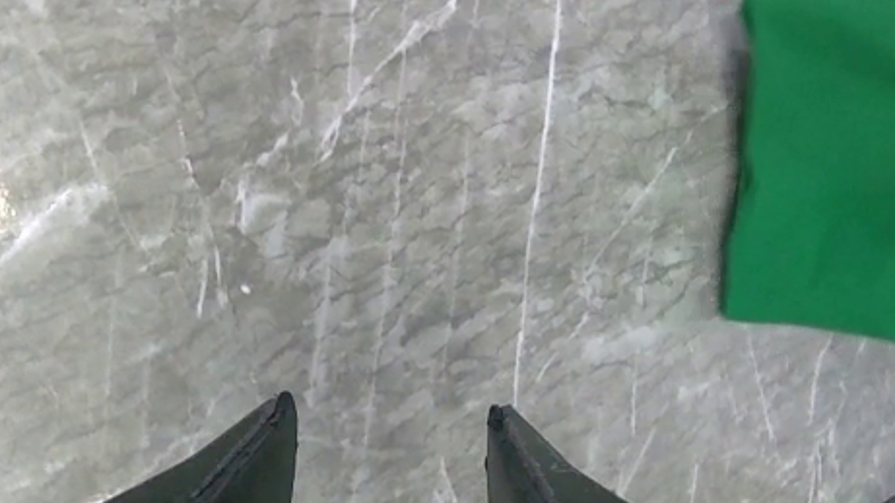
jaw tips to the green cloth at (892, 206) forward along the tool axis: 0.20 m.
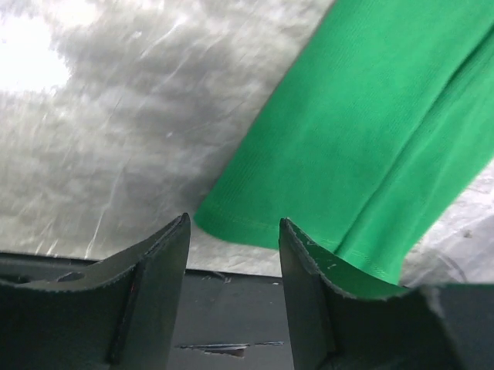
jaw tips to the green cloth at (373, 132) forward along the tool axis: 0.05 m.
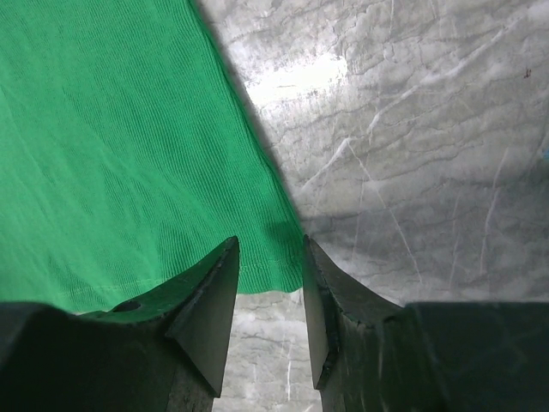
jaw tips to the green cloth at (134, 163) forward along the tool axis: 0.05 m.
